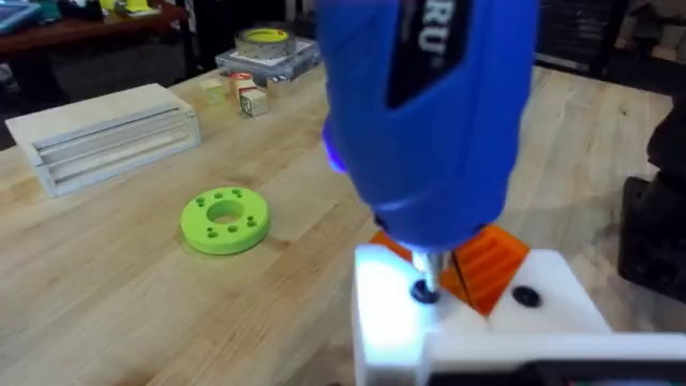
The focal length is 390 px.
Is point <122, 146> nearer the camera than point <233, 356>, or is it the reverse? Point <233, 356>
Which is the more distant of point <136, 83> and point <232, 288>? Point <136, 83>
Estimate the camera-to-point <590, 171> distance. Approx. 53.1 cm
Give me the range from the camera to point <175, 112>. Approx. 51.1 cm
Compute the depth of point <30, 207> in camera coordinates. Approx. 42.1 cm
